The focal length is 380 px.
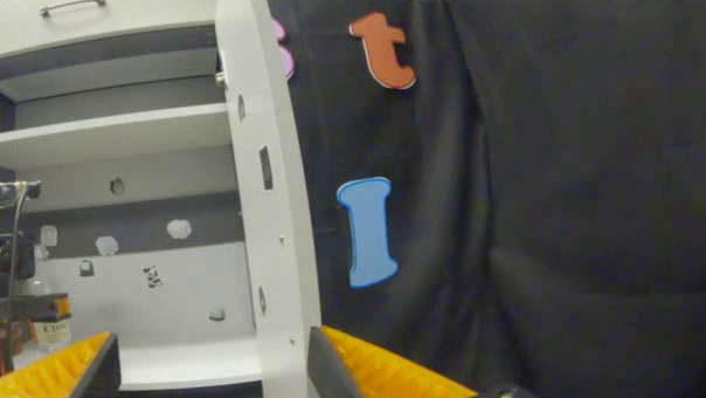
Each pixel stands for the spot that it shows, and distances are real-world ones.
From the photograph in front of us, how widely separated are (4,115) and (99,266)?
1.415ft

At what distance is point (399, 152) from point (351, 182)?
0.18 m

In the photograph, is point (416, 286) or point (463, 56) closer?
point (416, 286)

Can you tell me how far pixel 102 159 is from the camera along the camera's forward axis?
2.124 feet

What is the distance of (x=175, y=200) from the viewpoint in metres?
0.71

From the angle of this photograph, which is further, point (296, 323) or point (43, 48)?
point (43, 48)

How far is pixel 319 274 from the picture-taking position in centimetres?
94.8

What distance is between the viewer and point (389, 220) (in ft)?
3.40

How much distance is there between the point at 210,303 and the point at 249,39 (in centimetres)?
63.8

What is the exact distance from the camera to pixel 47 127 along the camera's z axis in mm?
386

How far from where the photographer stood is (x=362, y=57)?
104.1 centimetres

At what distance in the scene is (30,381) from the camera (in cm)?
7.2

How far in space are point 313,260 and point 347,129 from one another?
768 millimetres

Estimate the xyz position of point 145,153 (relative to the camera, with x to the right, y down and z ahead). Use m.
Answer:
(-0.421, -0.106, 0.675)

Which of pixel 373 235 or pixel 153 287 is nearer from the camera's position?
pixel 153 287

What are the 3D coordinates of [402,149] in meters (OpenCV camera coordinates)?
(0.149, -0.156, 1.074)

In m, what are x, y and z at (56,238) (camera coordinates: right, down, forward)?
(-0.604, 0.106, 0.596)

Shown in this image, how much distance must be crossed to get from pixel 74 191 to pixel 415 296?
947mm

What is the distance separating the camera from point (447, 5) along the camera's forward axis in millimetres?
1239

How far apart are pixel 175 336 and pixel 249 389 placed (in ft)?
1.00

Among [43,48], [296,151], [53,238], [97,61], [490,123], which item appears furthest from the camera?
[490,123]

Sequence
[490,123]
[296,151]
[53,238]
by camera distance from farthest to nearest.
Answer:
[490,123], [53,238], [296,151]

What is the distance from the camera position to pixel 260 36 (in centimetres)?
27.4
